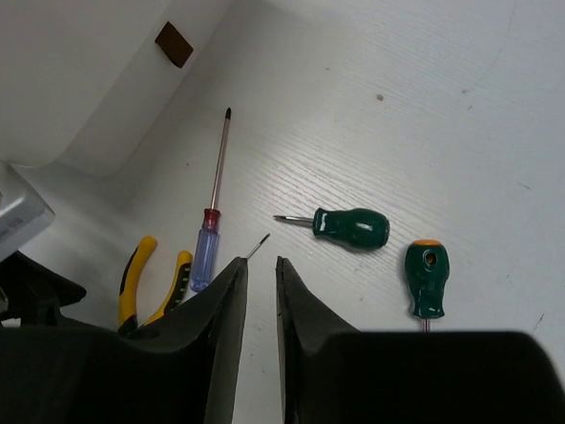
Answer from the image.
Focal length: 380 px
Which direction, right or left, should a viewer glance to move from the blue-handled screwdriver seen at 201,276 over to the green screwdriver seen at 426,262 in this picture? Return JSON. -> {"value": "right"}
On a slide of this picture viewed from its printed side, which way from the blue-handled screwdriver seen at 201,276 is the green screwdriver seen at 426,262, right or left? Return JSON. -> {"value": "right"}
